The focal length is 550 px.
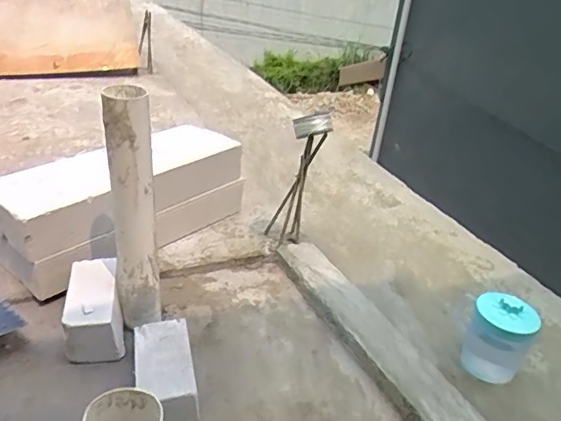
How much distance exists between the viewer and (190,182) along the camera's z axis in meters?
1.679

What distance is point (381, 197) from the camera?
1855 mm

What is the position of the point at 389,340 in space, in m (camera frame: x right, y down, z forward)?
(0.231, 0.276, 1.159)

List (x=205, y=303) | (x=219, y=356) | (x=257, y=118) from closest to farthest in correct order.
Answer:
(x=219, y=356)
(x=205, y=303)
(x=257, y=118)

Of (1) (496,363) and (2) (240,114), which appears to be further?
(2) (240,114)

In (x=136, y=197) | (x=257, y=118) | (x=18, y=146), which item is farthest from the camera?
(x=257, y=118)

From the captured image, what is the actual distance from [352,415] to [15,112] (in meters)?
1.799

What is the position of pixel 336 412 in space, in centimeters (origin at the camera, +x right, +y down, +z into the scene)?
(10.5, 37.6, 101.9)

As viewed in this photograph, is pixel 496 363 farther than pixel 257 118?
No

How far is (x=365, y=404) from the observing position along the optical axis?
1.055 meters

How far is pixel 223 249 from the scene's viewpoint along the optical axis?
4.662 feet

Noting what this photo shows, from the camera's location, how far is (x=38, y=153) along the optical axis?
1.805 meters

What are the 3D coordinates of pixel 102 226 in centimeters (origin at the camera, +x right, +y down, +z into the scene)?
(-39.4, 3.5, 121.3)

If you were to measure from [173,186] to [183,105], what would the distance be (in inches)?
32.22

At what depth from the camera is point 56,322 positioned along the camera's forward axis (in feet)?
3.735

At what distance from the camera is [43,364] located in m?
1.042

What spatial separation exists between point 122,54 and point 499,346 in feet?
7.339

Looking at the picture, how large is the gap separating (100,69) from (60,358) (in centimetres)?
182.1

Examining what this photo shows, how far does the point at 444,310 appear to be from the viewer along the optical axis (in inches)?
51.37

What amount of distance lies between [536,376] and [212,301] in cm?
71.5

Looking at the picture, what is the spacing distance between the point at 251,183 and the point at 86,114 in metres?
0.813

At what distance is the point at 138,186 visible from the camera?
0.972 meters

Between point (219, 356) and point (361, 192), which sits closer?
point (219, 356)
